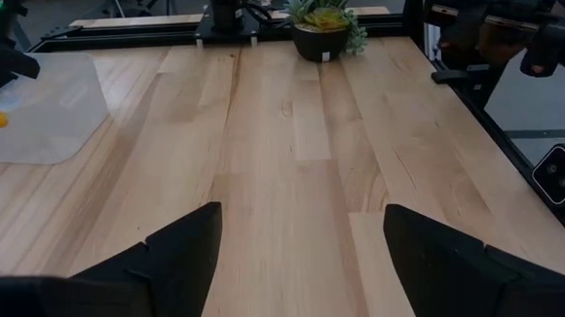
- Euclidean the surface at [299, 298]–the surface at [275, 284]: 2.4 cm.
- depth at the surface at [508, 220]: 30.8 cm.
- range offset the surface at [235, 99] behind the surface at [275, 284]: 22.3 cm.
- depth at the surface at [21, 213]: 32.7 cm.
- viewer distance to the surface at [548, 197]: 31.3 cm.
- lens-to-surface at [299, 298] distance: 25.5 cm.
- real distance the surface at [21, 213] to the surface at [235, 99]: 29.9 cm.
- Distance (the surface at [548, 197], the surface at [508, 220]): 4.9 cm.
